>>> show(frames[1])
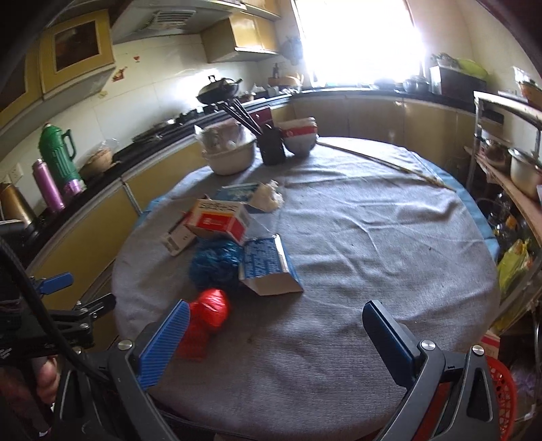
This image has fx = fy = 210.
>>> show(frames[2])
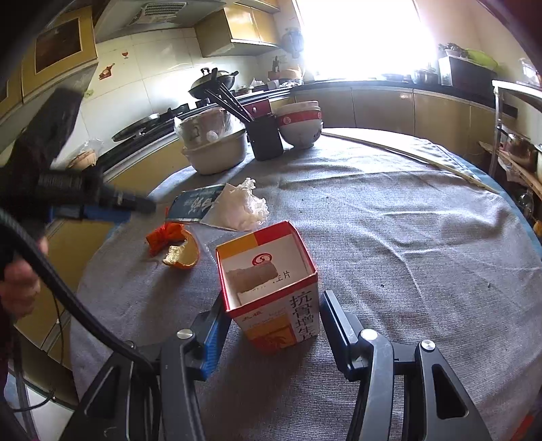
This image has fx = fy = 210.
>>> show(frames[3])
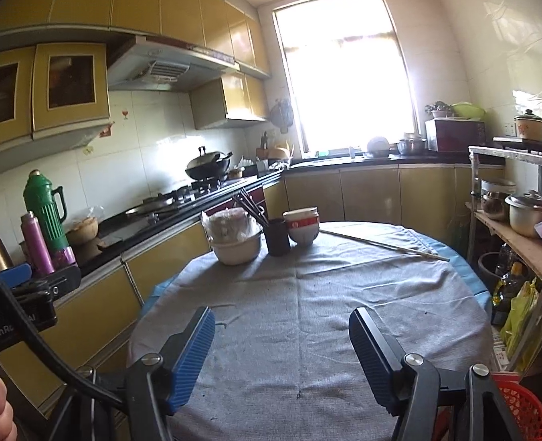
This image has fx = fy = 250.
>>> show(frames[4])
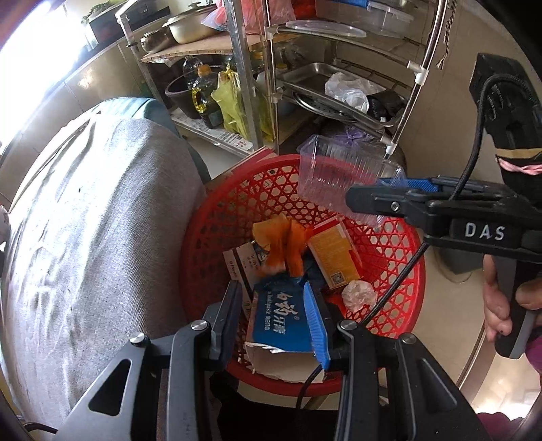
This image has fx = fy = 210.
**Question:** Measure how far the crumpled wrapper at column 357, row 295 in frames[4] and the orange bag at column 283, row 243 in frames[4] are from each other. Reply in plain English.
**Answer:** Roughly 10.7 cm in a straight line.

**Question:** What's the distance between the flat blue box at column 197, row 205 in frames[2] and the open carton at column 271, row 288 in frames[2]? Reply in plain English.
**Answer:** About 10.5 cm, straight-line.

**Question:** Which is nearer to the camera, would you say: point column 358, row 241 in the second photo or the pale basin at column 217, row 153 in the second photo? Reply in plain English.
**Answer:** Should be point column 358, row 241 in the second photo.

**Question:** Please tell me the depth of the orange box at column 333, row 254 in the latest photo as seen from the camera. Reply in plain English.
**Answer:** Close to 24.1 cm.

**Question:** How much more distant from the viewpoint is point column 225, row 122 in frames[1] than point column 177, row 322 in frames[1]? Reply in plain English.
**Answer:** 43.8 cm more distance.

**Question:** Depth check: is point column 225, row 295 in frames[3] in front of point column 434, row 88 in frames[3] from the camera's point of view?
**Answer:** yes

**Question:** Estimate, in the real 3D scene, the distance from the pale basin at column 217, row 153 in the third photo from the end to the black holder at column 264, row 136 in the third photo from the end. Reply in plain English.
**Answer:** 11.5 cm or so.

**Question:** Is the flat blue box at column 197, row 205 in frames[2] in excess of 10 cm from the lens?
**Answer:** yes

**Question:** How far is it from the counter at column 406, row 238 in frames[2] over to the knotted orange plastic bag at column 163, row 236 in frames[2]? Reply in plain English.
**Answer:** ~32.0 cm

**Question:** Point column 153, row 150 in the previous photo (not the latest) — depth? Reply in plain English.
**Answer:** Close to 145.3 cm.

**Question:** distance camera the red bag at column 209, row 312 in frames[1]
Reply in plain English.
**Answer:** The depth is 19.3 cm.

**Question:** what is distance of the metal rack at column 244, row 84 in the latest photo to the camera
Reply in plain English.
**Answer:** The metal rack at column 244, row 84 in the latest photo sits about 41.3 cm away.

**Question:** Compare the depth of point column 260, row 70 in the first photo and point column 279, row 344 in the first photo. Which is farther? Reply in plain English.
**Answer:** Point column 260, row 70 in the first photo is deeper.

